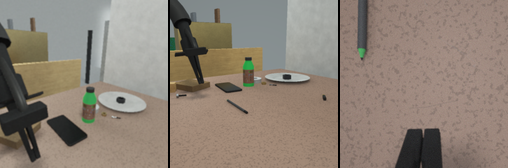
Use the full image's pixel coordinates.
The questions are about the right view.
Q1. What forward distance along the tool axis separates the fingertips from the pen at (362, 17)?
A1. ~10 centimeters.

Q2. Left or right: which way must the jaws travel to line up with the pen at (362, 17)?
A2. Left.

